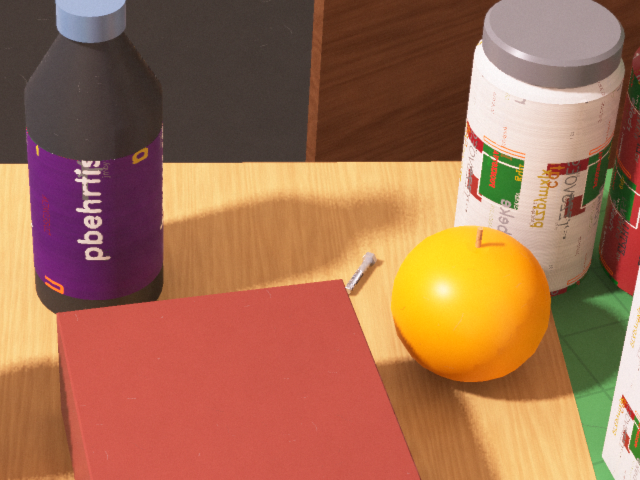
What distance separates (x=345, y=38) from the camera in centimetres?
164.6

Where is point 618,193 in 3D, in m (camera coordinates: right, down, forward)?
(0.142, -0.022, 0.892)

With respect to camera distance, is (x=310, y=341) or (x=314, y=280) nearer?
(x=310, y=341)

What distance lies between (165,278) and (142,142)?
4.01 inches

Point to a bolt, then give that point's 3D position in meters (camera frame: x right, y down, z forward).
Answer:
[361,270], at (0.020, 0.015, 0.914)

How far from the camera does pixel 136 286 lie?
2.872 feet

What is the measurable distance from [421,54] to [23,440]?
0.96 metres

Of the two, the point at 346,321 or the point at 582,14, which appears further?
the point at 582,14

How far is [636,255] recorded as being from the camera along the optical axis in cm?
89.4

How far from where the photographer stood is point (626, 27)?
1883 millimetres

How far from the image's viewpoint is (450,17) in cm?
171.4

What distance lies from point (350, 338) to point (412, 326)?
48mm

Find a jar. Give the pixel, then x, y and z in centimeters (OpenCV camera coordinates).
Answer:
[542, 129], at (10.0, -5.0, 84.0)

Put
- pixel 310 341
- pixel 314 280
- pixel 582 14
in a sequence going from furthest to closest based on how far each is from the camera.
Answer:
1. pixel 314 280
2. pixel 582 14
3. pixel 310 341

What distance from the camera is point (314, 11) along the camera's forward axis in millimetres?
1623

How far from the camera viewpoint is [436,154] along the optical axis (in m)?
1.81

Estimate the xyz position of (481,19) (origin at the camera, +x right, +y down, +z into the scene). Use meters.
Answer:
(0.150, -0.205, 1.742)

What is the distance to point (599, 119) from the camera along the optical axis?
33.31 inches

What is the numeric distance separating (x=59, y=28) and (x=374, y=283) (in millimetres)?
208
